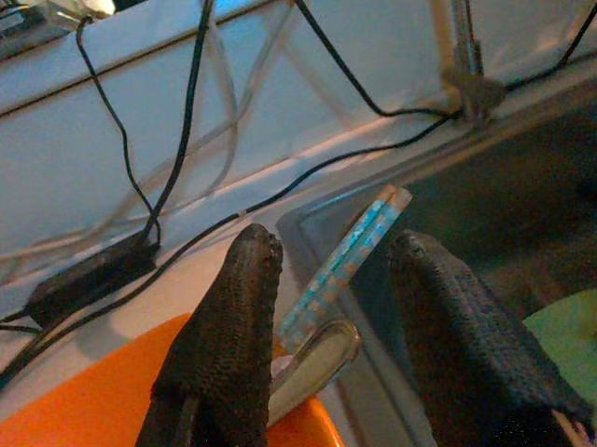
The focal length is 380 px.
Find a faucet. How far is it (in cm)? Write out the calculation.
Location: (481, 93)
Edge pixels: (442, 72), (481, 57)
Size in pixels = √((481 - 442)² + (72 - 57)²) = 42 px
Real size ≈ 4.1 cm
Distance from the camera = focal length × real size / size in pixels = 380 × 4.1 / 42 = 37.1 cm
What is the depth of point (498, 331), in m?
0.062
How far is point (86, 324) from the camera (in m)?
0.374
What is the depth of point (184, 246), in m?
0.435
